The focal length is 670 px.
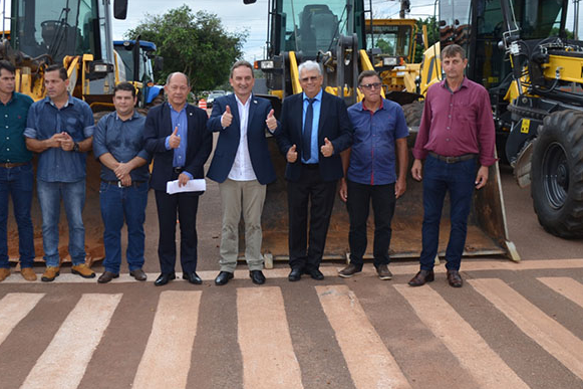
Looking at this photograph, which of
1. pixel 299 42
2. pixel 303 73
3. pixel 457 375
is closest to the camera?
pixel 457 375

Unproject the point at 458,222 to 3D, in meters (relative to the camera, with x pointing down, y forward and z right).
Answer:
(0.24, 5.93, 1.43)

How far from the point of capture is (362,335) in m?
4.87

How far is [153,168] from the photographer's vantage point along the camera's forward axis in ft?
19.2

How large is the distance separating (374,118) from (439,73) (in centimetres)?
551

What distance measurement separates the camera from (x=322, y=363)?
4.39 m

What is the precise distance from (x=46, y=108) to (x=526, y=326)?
14.2 feet

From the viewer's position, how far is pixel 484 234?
7.09m

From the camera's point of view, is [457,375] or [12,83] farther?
[12,83]

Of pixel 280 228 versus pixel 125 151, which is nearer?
pixel 125 151

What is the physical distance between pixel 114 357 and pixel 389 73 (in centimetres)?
1070

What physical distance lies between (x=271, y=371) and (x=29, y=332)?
1864 mm

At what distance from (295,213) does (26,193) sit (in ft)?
7.93

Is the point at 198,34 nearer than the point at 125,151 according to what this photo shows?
No

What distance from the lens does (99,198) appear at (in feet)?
21.1

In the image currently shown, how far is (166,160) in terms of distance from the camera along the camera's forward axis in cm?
581

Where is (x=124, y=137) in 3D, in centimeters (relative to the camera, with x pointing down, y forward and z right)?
(-51, 583, -147)

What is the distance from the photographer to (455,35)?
1158 centimetres

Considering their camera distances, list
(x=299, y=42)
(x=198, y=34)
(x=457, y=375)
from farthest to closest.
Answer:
(x=198, y=34) > (x=299, y=42) > (x=457, y=375)

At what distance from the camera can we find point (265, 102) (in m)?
5.87

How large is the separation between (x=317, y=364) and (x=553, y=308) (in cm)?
221

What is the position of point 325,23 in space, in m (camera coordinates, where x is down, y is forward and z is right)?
(-2.59, 10.20, 0.51)

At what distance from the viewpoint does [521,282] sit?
6.09 meters
